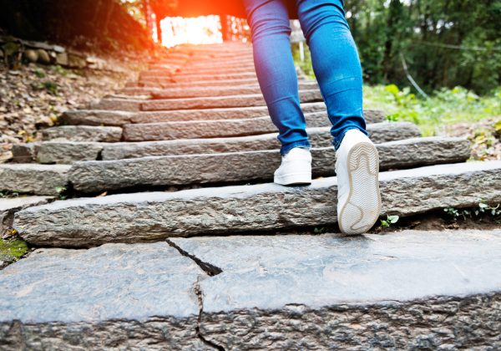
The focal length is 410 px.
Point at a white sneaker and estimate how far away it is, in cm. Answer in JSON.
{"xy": [357, 183], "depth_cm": 108.3}
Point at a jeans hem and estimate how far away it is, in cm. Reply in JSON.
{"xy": [342, 134], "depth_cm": 113.5}
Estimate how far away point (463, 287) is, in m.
0.921
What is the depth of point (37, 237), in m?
1.256
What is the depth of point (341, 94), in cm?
114.6
